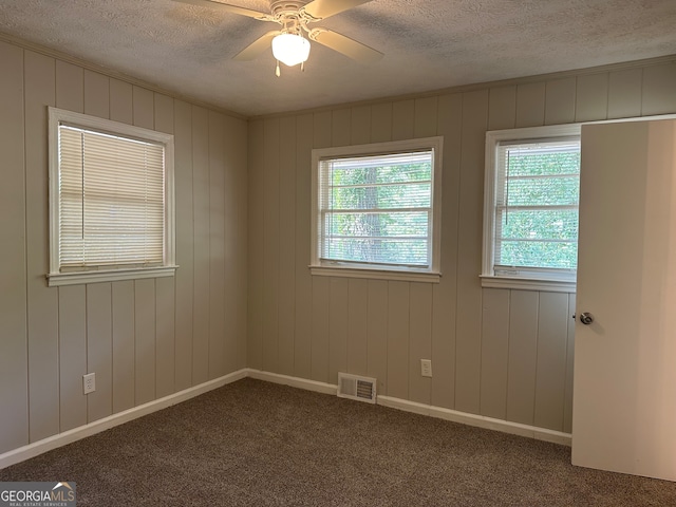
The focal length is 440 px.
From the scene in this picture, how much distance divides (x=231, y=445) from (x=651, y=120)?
9.99 ft

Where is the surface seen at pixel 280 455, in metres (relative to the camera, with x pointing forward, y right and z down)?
(2.65, -0.34, 1.21)

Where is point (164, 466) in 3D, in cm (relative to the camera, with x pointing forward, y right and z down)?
(251, -98, 121)

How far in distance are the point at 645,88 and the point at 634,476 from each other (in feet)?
7.31

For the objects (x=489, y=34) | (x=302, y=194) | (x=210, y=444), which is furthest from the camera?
(x=302, y=194)

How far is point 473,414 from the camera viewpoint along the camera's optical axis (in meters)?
3.15

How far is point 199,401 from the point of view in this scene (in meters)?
3.48

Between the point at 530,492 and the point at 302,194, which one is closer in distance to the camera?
the point at 530,492

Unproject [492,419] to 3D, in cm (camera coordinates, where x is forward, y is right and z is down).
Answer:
(308, 108, 116)

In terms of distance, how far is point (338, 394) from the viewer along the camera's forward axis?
3.64 m

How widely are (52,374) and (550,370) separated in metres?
3.13

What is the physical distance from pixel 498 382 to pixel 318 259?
1675 millimetres

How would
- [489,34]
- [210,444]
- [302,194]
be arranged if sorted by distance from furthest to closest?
[302,194]
[210,444]
[489,34]

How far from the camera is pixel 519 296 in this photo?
9.72 ft

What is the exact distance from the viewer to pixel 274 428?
3.03m

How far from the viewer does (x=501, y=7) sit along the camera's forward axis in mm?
2029

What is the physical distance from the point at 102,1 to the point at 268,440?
256cm

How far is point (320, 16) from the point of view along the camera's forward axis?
180 cm

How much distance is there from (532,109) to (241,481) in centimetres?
286

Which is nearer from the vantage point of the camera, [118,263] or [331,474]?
[331,474]

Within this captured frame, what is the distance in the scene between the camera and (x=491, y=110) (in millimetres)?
3031

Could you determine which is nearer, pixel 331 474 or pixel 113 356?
pixel 331 474

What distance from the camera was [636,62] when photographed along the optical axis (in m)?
2.60
